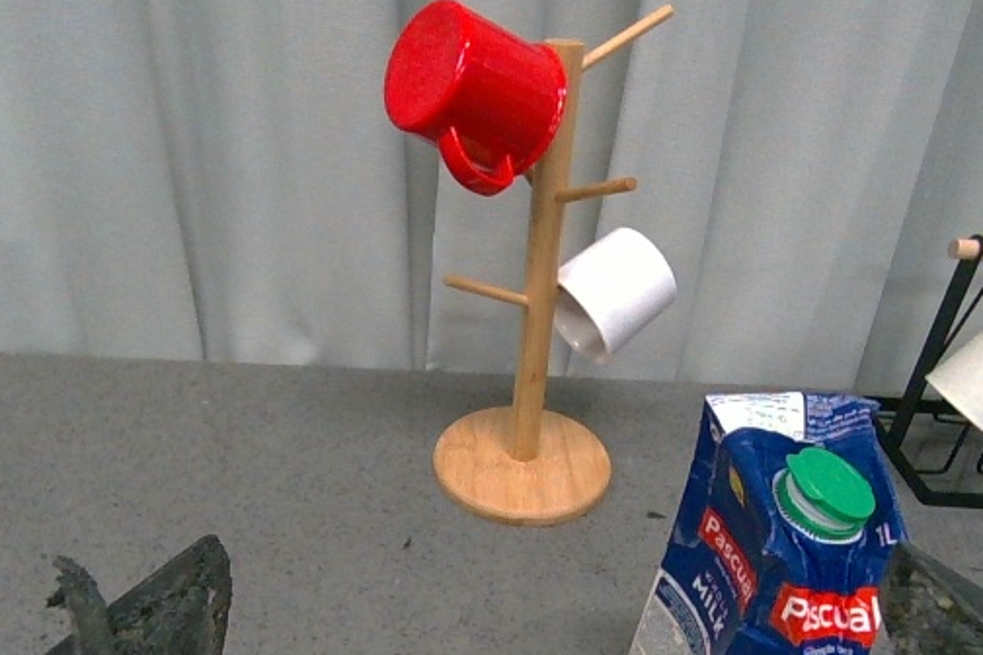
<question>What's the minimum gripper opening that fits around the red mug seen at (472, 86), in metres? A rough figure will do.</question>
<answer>0.09m</answer>
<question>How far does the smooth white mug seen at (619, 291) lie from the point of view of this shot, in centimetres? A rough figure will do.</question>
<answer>50cm</answer>
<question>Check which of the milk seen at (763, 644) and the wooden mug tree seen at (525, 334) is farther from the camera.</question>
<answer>the wooden mug tree</answer>
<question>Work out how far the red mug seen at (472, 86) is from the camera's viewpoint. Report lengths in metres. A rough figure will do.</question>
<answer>0.37m</answer>
